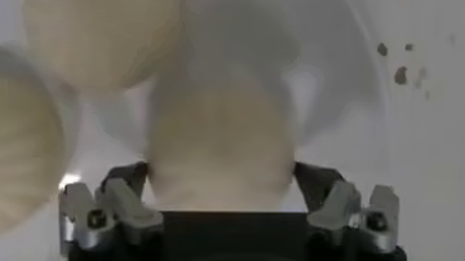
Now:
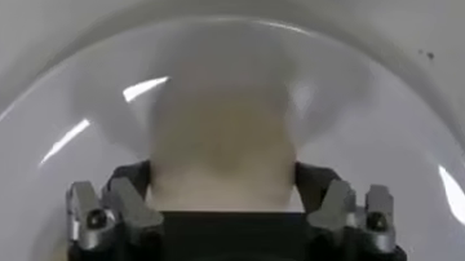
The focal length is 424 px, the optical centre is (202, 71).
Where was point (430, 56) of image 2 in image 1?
out of view
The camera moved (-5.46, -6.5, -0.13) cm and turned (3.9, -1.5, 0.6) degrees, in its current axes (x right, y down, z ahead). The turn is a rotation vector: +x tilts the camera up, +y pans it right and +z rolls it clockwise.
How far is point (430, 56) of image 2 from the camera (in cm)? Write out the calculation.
Match in image 1: out of view, so can't triangulate
Depth ≈ 25.8 cm
